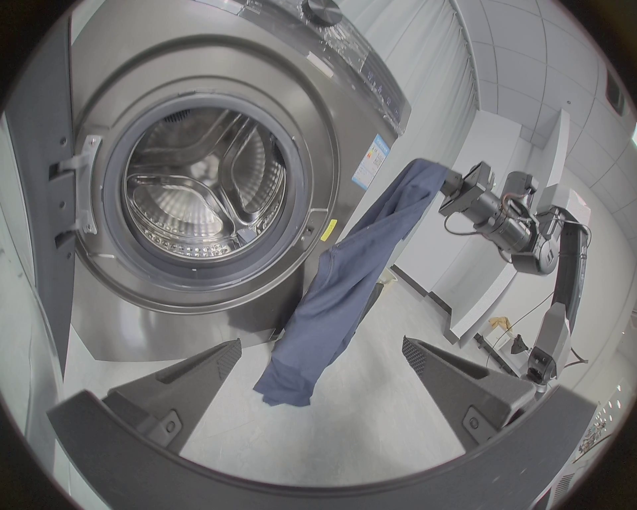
> Can you tell if the garment at x=344, y=279 is closer to the camera than the spot at x=220, y=379?
Nope
> How do the spot at x=357, y=342 and the spot at x=197, y=318 compare, which is closer to the camera?
The spot at x=197, y=318
> Give me the depth of the spot at x=183, y=137.
Approx. 31.3 cm
> The spot at x=435, y=303: how much farther than the spot at x=309, y=228?
Approx. 177.7 cm
> Depth reading at the spot at x=195, y=273?
Approx. 28.7 cm
> The garment at x=344, y=279 to the spot at x=197, y=318, how far?
Approx. 32.1 cm
> Report the point-to-point distance between the spot at x=195, y=273 and the spot at x=357, y=342.
Approx. 80.5 cm
